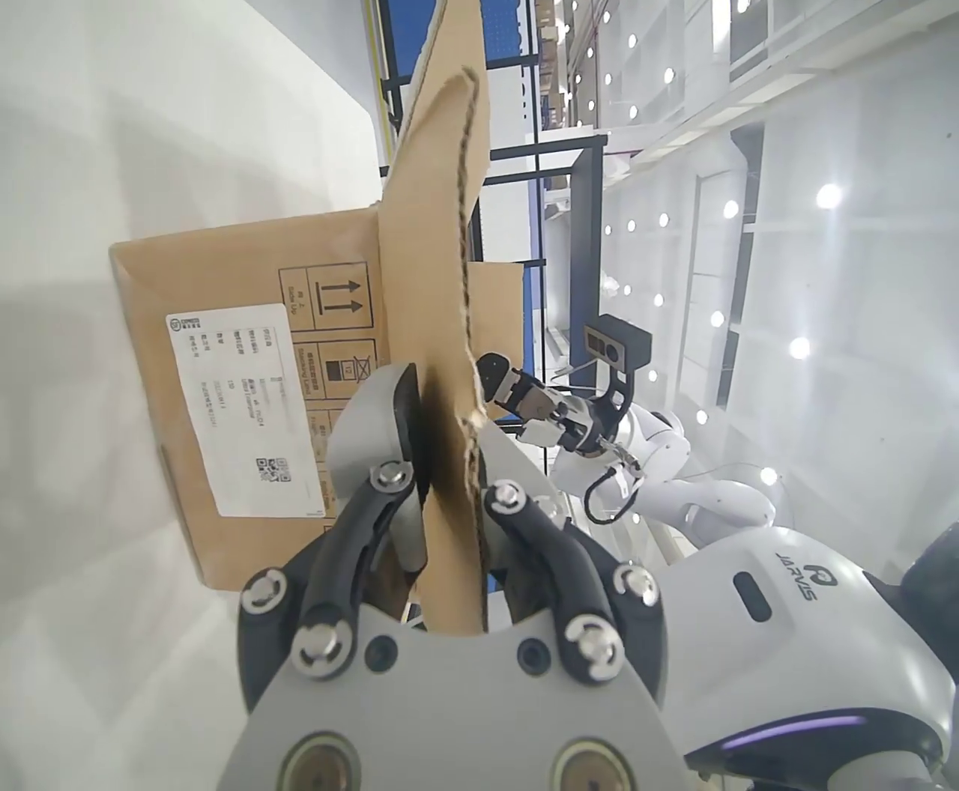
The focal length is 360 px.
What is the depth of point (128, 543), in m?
0.19
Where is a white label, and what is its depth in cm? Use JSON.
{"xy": [234, 355], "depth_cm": 18.3}
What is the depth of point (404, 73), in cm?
253.9
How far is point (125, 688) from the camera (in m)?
0.18
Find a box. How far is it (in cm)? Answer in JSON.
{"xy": [258, 328], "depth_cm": 17.7}
